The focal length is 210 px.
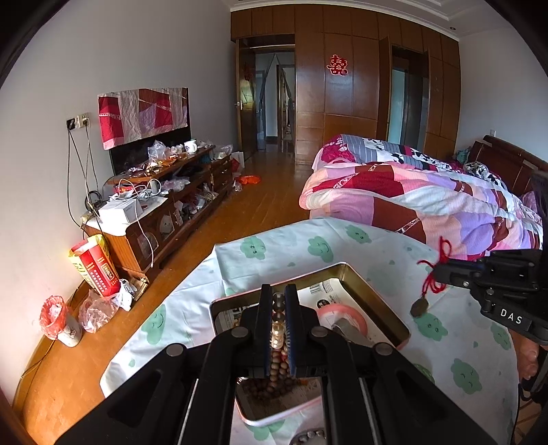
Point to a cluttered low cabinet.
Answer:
(164, 212)

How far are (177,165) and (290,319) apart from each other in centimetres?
132.5

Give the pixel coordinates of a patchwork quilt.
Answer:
(427, 205)

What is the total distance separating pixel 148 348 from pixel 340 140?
1850 millimetres

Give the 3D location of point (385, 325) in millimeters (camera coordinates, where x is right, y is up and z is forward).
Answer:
(140, -114, 226)

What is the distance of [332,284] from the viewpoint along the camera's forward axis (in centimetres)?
30.5

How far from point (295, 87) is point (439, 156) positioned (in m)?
2.373

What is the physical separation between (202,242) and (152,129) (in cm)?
91.5

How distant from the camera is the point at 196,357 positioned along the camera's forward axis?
67 mm

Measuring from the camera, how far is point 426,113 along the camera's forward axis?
78.72 inches

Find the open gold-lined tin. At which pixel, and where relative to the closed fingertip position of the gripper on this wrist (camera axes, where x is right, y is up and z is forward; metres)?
(371, 293), offset (0.124, -0.040, 0.118)

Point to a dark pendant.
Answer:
(420, 306)

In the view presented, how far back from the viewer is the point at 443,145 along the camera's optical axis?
218.0 cm

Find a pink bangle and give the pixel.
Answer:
(342, 316)

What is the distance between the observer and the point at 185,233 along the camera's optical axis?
1.385 m

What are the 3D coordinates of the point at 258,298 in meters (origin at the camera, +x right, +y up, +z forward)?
(-0.023, -0.081, 0.263)

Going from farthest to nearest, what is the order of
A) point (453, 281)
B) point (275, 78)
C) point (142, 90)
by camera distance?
point (275, 78) > point (142, 90) > point (453, 281)

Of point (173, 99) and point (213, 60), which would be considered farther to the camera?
point (213, 60)

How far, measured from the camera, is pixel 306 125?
2746 millimetres

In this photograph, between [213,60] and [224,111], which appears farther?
[224,111]

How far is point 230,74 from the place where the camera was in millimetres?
2278

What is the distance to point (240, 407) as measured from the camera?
134mm
